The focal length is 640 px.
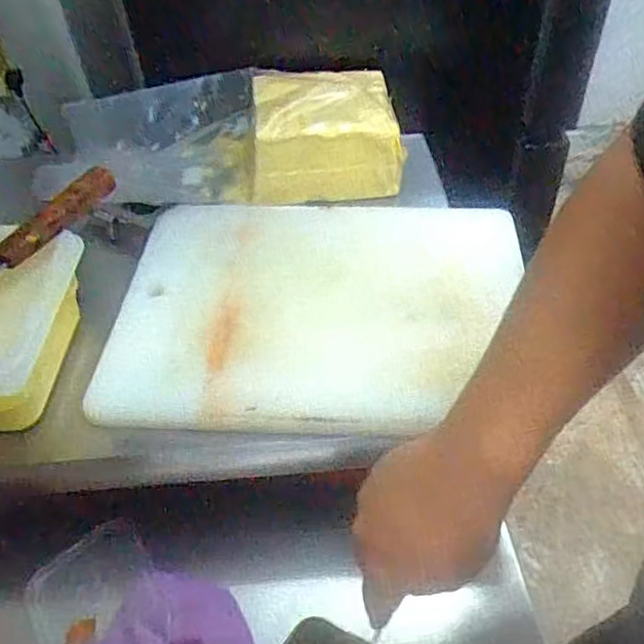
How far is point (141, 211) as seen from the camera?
0.711 m

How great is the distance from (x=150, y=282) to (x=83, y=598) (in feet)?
0.957

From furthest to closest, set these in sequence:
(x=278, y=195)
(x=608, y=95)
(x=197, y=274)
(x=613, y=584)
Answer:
(x=613, y=584), (x=608, y=95), (x=278, y=195), (x=197, y=274)

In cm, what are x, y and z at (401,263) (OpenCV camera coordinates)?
(8.2, -6.1, 66.1)

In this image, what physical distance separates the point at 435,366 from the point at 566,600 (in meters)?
0.953

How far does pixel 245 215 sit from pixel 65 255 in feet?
0.704

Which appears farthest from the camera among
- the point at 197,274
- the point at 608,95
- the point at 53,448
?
the point at 608,95

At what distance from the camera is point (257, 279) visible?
2.124 ft

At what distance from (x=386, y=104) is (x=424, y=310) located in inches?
10.49

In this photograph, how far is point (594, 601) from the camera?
1.273 m

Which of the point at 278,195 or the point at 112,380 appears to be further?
the point at 278,195

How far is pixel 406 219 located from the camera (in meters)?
0.707

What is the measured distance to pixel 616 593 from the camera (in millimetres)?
1280

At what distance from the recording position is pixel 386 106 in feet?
2.402

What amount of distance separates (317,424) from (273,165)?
319 mm

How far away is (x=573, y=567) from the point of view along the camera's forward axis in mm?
1335

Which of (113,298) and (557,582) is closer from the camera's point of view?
(113,298)

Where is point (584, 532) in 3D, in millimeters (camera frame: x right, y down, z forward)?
(566, 455, 1391)

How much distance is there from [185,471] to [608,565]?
112.7 centimetres

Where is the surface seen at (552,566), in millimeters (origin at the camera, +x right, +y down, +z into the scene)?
(479, 508, 1338)

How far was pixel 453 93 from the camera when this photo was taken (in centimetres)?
82.6

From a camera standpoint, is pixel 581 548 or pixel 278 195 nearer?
pixel 278 195

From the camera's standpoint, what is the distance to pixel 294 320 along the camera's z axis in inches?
24.23
